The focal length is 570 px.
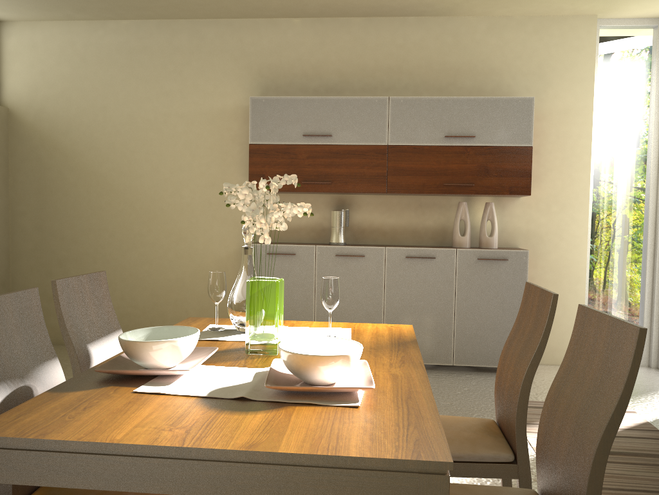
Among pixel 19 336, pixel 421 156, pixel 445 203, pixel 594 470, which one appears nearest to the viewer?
pixel 594 470

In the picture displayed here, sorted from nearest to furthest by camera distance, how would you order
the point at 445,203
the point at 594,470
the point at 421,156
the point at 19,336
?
1. the point at 594,470
2. the point at 19,336
3. the point at 421,156
4. the point at 445,203

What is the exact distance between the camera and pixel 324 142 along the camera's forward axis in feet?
15.5

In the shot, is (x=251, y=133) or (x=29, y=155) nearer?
(x=251, y=133)

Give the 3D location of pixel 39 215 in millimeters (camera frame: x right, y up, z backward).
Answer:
(-2707, 297, -5328)

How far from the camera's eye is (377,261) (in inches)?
186

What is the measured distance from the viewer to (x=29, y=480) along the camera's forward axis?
46.3 inches

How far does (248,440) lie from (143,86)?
4.66m

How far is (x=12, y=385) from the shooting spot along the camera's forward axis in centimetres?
154

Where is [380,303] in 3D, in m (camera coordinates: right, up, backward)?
(0.43, -0.46, -4.74)

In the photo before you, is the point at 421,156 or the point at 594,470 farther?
the point at 421,156

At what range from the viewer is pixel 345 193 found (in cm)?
489

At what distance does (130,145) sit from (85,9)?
47.0 inches

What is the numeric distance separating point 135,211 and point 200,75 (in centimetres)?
137

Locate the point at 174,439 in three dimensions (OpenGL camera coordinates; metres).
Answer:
(-0.32, -0.39, -1.17)

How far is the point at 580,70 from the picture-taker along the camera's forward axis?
4838mm

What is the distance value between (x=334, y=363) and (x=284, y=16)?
4.24 metres

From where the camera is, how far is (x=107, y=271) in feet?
17.4

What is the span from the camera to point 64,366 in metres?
4.64

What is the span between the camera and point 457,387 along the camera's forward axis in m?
4.29

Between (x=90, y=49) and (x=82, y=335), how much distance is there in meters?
4.01

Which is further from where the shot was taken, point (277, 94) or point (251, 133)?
point (277, 94)

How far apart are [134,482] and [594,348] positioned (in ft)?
3.79
